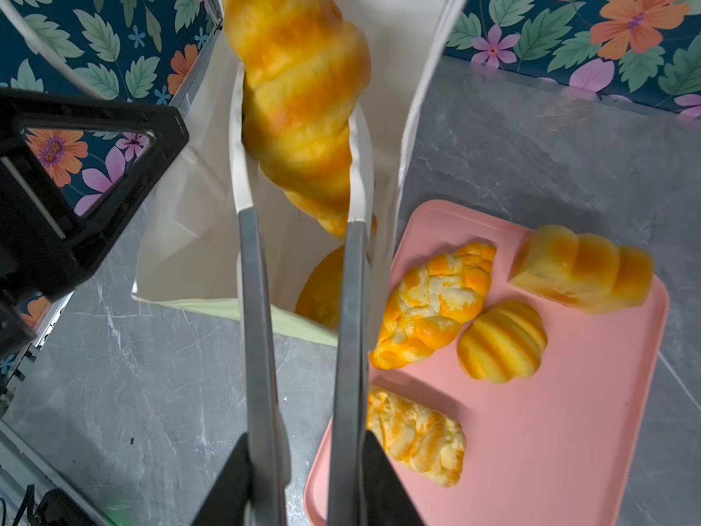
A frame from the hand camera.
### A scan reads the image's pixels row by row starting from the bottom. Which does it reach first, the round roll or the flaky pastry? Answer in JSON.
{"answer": "the flaky pastry"}

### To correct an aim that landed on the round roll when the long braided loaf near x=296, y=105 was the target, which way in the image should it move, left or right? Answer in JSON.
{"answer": "left"}

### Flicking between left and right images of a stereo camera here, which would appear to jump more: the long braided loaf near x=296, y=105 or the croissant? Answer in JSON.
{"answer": "the long braided loaf"}

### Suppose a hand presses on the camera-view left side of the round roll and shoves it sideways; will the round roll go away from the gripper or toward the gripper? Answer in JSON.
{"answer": "away from the gripper"}

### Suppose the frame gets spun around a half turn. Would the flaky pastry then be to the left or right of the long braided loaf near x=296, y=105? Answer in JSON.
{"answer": "left"}

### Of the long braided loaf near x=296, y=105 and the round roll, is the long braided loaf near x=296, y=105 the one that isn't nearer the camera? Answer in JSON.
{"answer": "no"}

